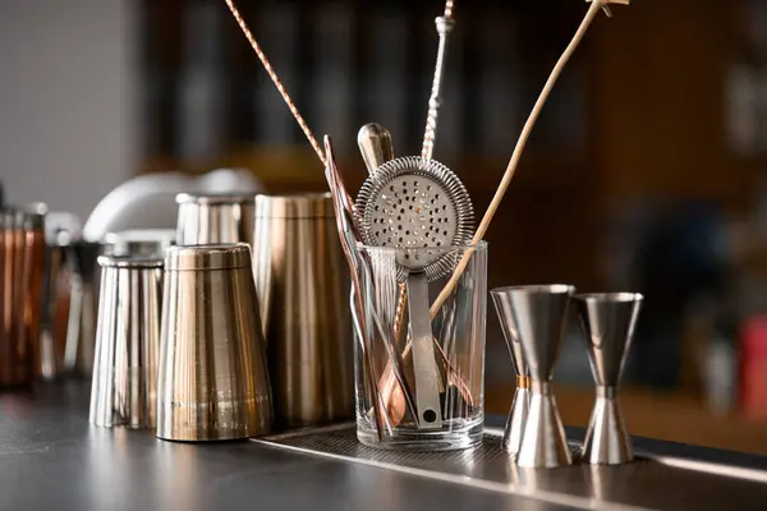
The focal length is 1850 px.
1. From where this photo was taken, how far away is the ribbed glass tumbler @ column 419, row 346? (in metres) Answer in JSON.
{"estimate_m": 1.26}
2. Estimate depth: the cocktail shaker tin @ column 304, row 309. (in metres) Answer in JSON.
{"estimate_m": 1.38}
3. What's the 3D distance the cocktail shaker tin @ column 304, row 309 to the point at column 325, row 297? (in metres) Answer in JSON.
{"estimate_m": 0.02}
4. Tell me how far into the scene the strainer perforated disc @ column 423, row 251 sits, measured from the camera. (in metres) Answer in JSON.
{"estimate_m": 1.25}
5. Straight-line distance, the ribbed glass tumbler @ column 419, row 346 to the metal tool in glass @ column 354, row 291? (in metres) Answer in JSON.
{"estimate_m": 0.06}
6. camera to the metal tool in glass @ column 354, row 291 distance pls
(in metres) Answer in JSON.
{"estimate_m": 1.27}
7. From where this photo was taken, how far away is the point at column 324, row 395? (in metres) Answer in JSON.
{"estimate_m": 1.39}
